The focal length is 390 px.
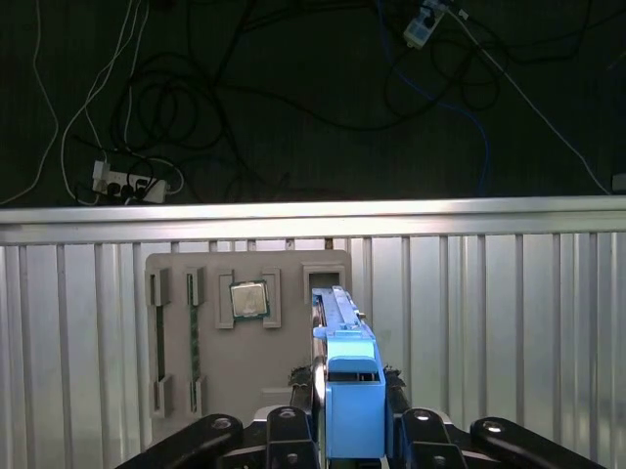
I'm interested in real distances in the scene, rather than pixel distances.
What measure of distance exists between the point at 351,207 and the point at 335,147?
862mm

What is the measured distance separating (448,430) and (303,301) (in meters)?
0.287

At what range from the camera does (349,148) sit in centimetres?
121.9

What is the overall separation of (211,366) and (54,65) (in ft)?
4.277

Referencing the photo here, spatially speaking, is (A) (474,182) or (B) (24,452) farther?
(A) (474,182)

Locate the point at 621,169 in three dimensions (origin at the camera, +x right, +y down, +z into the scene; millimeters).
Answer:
(984, -222, 1219)

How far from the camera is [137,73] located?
1.218 meters

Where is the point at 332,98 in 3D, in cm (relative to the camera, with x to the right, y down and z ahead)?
(6.0, -44.2, 121.1)

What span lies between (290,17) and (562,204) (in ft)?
3.552

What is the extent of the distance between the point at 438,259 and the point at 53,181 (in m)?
1.294

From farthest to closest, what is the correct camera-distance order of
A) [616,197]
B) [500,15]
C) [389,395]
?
[500,15] → [616,197] → [389,395]

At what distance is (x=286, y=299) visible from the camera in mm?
391

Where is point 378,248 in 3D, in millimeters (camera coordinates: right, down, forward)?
(67, 10, 399)

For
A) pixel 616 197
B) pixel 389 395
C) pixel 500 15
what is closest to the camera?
pixel 389 395

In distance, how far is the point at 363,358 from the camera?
5.36 inches

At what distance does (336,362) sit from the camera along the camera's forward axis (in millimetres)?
136

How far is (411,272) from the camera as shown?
1.313 ft

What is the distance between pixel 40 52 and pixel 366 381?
5.104 ft

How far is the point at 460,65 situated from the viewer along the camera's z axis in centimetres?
120.8

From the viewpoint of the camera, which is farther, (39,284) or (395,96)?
(395,96)

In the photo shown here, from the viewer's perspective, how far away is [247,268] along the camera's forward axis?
38.7 cm

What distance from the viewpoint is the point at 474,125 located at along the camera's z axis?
1.216m
